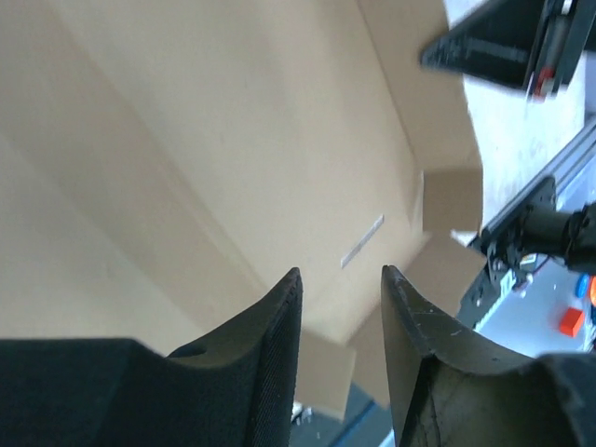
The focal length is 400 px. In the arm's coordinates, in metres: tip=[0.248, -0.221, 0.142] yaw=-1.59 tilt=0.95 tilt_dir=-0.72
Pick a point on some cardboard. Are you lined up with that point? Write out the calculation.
Cardboard: at (207, 118)
Going straight down, the gripper lands at: (200, 223)
Gap right in the image ≈ 0.007 m
Gap up in the image ≈ 0.061 m
Image right, in the arm's axes = (cos(yaw), sin(yaw)) = (cos(-1.59), sin(-1.59)) = (-0.019, -1.000)
Image up, in the arm's axes = (-sin(yaw), cos(yaw)) = (1.000, -0.019)
Move = gap right × image right + gap up × image up = 0.007 × (-0.019, -1.000) + 0.061 × (1.000, -0.019) = (0.061, -0.008) m
Target = tip + move = (0.248, -0.221) + (0.061, -0.008) = (0.309, -0.229) m
Distance to move = √(0.061² + (-0.008)²) = 0.062 m
Lined up (within 0.02 m)? 0.062 ≥ 0.02, so no
